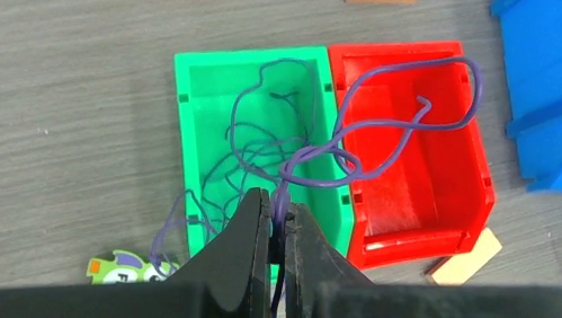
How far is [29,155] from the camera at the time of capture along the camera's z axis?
0.404 metres

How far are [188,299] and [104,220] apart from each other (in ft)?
1.292

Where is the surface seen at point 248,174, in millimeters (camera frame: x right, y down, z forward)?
(-29, 13, 430)

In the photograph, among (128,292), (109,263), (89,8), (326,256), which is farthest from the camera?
(89,8)

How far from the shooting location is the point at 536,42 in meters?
0.454

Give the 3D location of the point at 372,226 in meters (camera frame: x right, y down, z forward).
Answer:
(0.083, 0.061, 0.444)

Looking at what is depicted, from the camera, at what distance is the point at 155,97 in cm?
43.3

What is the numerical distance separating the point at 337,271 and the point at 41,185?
0.375m

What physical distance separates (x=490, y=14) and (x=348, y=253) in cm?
31.7

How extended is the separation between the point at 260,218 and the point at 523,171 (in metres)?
0.433

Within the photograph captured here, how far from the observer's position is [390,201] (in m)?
0.451

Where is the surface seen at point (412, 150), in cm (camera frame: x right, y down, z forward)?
(12.7, -0.8, 46.5)

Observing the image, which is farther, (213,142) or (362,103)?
(362,103)

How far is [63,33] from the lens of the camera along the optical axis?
0.429 m

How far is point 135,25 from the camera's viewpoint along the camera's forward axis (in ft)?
1.450

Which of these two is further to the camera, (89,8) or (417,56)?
(89,8)

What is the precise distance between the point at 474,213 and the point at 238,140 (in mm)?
211

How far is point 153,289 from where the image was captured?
0.037 meters

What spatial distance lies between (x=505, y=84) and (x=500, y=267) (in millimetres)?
189

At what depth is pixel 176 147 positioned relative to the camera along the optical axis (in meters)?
0.428

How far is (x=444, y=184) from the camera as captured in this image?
0.439 meters

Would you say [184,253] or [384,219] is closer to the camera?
[184,253]

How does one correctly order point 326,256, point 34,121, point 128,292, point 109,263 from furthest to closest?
point 34,121 > point 109,263 > point 326,256 > point 128,292
